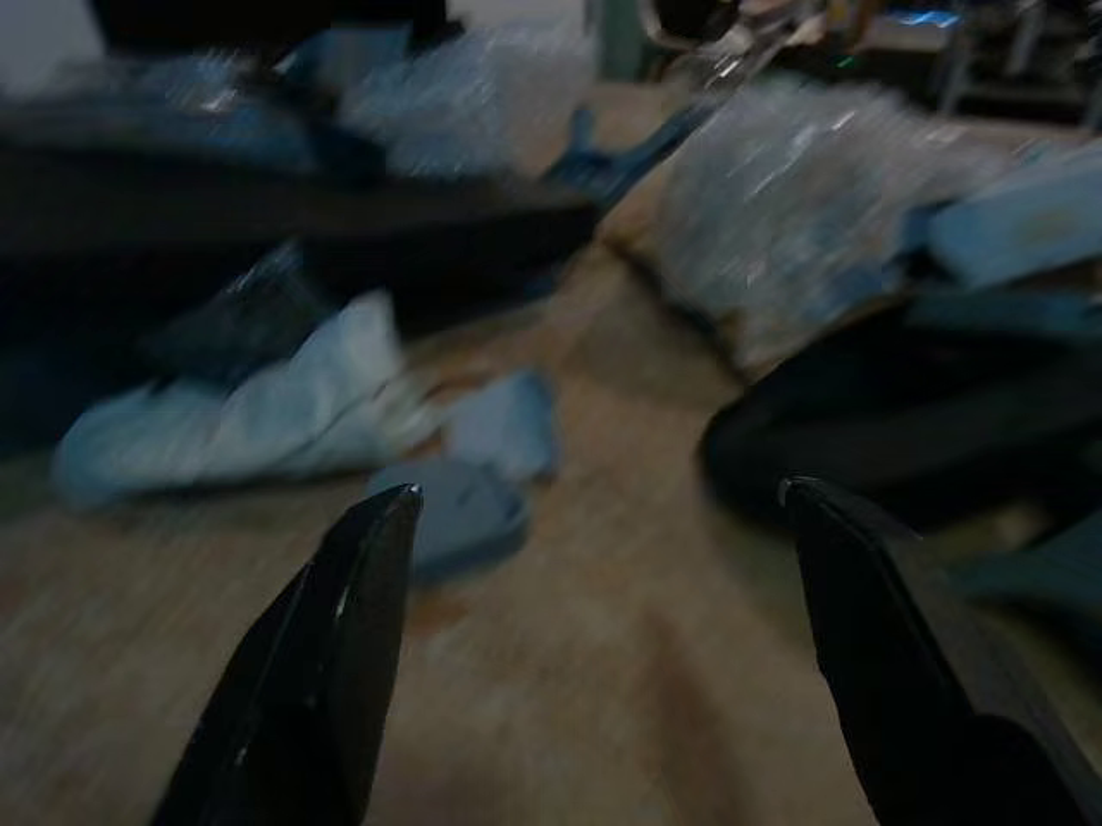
how wide would u say the small scrap is 3.2 cm, roughly.
